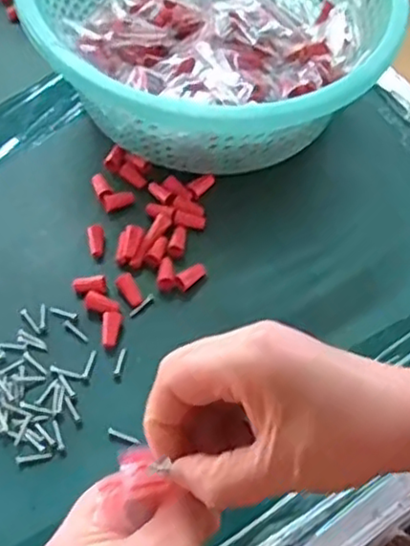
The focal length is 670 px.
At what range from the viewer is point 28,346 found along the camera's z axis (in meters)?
0.445

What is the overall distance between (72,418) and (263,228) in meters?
0.201

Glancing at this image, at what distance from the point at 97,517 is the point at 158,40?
0.360 meters

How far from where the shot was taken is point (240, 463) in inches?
10.61

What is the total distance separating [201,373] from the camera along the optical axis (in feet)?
0.903

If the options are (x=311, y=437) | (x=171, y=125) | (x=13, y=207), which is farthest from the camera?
(x=13, y=207)

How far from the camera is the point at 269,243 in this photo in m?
0.504

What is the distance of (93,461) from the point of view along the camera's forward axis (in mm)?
403

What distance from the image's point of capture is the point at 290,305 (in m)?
0.488

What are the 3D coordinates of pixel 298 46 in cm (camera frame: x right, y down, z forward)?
(7.1, -16.9, 50.5)

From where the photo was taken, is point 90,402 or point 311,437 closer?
point 311,437

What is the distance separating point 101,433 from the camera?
0.412 m

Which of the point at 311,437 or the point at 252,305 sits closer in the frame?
the point at 311,437

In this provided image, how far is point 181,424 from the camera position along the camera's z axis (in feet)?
0.942

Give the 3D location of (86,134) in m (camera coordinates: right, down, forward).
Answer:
(-0.095, -0.111, 0.546)

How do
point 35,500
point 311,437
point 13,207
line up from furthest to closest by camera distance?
1. point 13,207
2. point 35,500
3. point 311,437

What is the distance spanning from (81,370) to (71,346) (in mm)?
19

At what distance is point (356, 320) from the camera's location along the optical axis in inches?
19.05

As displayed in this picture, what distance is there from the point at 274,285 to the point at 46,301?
16.4cm

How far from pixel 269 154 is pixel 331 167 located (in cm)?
5.9

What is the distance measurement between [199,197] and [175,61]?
0.102 meters

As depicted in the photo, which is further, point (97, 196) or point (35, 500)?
point (97, 196)

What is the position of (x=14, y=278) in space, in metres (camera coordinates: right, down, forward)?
(-0.133, 0.004, 0.474)
